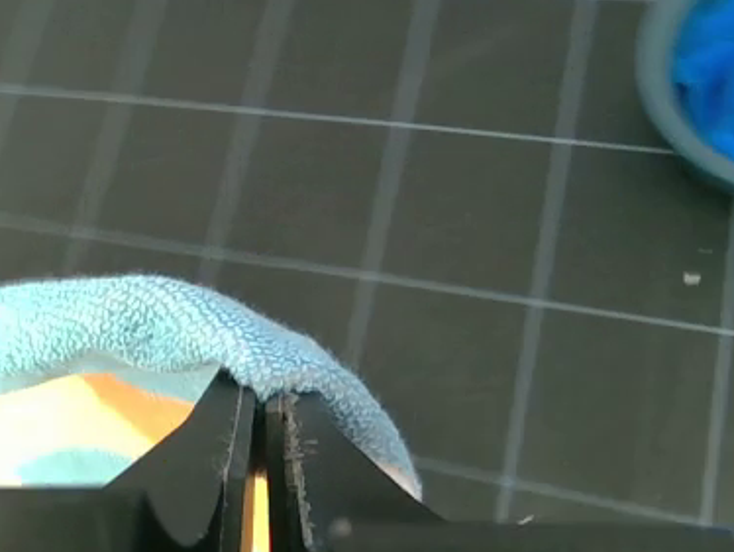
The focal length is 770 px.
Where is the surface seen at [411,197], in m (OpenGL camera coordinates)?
(0.028, 0.051, -0.511)

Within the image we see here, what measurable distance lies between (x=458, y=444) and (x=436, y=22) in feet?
0.945

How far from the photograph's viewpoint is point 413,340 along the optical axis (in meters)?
0.484

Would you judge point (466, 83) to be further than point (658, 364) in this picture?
Yes

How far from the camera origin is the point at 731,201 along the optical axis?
0.482 meters

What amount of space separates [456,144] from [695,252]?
15.8 cm

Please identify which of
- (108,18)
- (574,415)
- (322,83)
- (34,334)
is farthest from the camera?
(108,18)

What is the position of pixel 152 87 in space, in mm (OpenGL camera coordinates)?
(-162, 142, -565)

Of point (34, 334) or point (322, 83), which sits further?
point (322, 83)

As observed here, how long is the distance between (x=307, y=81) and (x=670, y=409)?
0.315m

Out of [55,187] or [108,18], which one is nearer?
[55,187]

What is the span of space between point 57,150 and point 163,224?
113 millimetres

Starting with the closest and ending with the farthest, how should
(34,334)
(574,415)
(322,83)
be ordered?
(34,334) < (574,415) < (322,83)

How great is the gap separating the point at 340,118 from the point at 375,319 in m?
0.144

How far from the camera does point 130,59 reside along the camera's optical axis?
22.63 inches

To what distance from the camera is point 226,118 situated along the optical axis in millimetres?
548

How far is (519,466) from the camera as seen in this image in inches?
17.91

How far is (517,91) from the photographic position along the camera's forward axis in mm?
521

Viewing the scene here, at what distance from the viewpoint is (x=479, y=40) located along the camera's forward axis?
0.536 meters

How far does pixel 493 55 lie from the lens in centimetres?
53.2

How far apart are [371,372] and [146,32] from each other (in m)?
0.318

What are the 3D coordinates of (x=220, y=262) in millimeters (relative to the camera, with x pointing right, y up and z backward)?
(-100, 9, -517)

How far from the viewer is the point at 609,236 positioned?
48.6cm
